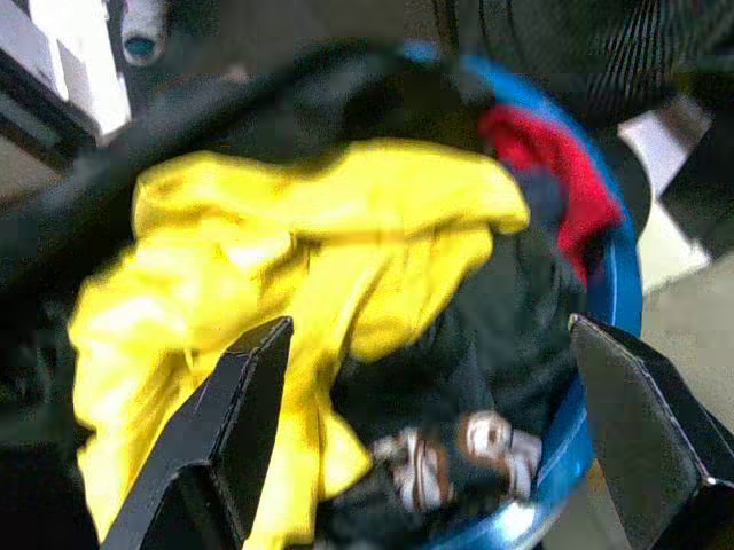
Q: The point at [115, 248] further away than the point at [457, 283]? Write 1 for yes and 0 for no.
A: 0
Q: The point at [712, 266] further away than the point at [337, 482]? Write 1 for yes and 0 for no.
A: 1
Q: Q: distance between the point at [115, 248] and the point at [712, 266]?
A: 82.4cm
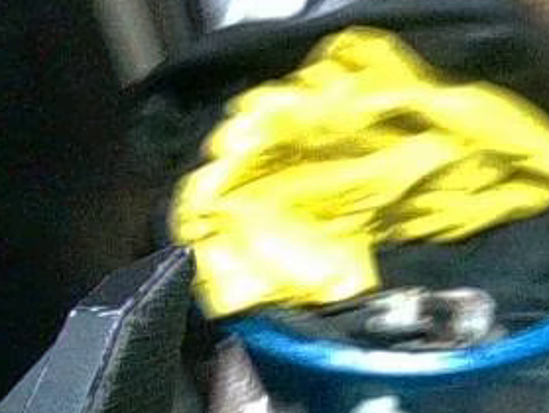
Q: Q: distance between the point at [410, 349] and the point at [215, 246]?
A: 11.6cm
